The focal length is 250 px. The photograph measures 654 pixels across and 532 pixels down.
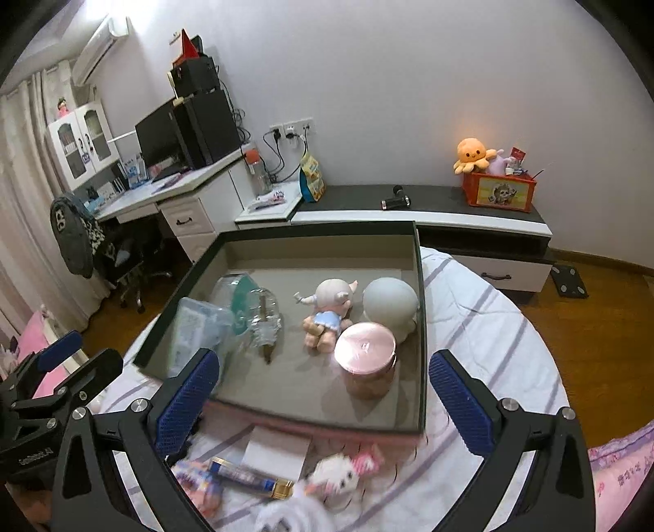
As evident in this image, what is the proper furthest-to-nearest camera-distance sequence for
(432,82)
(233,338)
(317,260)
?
(432,82), (317,260), (233,338)

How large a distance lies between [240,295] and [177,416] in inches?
7.78

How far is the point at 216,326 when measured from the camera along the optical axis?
0.710 feet

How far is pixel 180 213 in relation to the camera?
99.9cm

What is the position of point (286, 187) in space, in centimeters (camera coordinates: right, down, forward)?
(-19.2, -49.3, 126.9)

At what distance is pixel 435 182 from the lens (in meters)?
1.100

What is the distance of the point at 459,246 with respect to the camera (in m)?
0.911

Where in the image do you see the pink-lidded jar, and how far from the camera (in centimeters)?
(368, 360), 16.8 centimeters

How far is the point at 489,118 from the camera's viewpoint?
0.773 meters

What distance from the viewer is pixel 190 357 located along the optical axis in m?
0.209

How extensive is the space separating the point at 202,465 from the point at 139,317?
1774mm

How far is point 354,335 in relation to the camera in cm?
18.4

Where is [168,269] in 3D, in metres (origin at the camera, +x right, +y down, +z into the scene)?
(-1.267, -0.090, 1.795)

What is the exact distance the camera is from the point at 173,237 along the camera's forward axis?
2079mm

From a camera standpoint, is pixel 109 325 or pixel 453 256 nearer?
pixel 453 256

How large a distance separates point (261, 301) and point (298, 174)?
3.929 feet

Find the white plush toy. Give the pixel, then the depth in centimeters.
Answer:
[336, 480], 12.3 centimeters

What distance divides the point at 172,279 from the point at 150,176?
0.857 metres

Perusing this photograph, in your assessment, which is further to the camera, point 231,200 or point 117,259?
point 117,259
